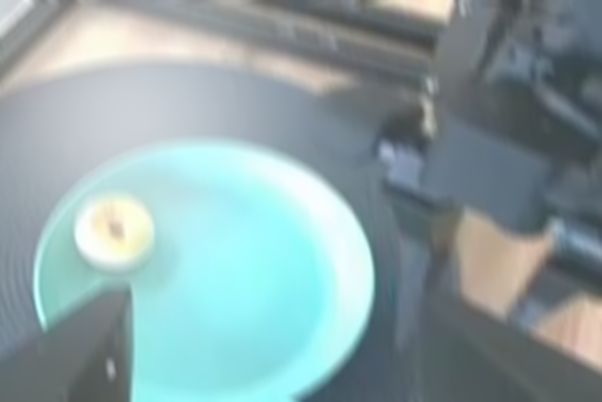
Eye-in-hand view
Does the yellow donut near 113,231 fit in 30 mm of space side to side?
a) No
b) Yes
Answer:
a)
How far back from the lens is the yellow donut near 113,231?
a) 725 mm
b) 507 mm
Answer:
b)
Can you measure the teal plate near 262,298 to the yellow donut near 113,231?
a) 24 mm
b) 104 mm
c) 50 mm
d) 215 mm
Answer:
b)
